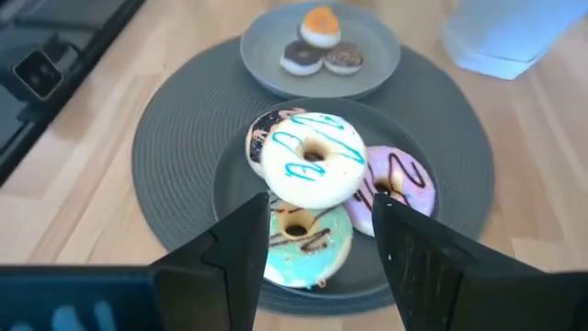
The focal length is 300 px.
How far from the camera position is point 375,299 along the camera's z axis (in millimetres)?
224

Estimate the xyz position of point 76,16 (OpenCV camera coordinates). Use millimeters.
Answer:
(-320, -221, 435)

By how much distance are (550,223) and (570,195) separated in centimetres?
4.3

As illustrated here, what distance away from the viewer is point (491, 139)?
1.042ft

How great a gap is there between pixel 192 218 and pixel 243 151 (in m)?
0.076

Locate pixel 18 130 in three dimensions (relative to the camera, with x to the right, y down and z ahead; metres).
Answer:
(-0.297, -0.038, 0.319)

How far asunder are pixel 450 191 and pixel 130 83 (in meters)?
0.378

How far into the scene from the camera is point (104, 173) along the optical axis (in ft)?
0.950

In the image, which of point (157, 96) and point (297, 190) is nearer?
point (297, 190)

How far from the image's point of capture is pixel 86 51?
0.384m

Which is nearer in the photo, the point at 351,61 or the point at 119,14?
the point at 351,61

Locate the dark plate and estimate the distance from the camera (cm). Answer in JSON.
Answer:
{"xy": [232, 188], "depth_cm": 26.8}

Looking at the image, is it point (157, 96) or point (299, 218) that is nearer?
point (299, 218)

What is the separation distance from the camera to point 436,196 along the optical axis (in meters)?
0.246

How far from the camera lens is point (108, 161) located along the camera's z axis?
0.298 metres

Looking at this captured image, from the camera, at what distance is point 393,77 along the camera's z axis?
1.200 ft

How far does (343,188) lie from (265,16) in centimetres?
29.4

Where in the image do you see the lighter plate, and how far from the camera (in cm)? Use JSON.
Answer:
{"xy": [373, 67], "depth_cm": 36.8}

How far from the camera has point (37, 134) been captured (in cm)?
31.8
